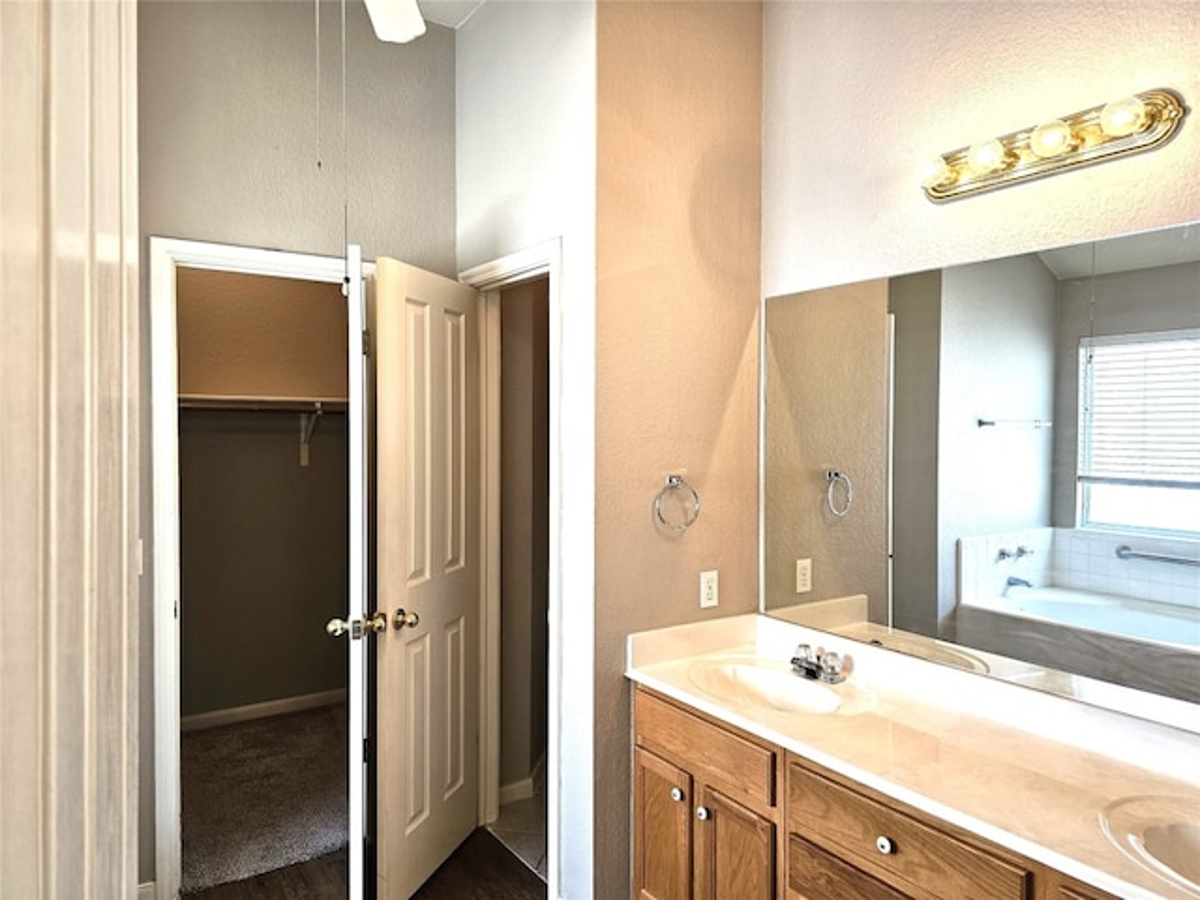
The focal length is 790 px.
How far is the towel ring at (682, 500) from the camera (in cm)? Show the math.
Edge pixels: (676, 474), (677, 534)
Physical size ≈ 18.1 cm
Apparent size = √((677 - 676)² + (534 - 474)²) = 60 px
Depth = focal length × physical size / apparent size = 790 × 18.1 / 60 = 238.3 cm
